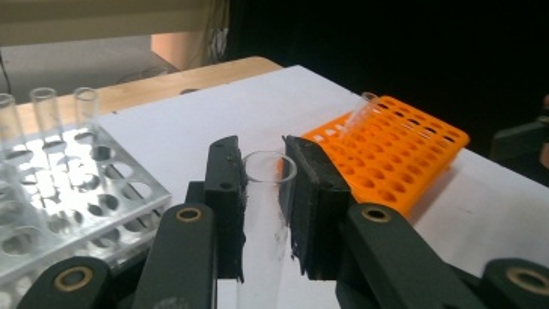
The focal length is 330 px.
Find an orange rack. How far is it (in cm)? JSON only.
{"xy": [392, 146], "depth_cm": 36.5}
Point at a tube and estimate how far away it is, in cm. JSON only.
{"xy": [270, 168], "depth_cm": 9.7}
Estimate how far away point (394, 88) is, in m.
1.090
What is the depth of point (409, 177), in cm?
32.7
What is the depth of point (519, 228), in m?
0.365
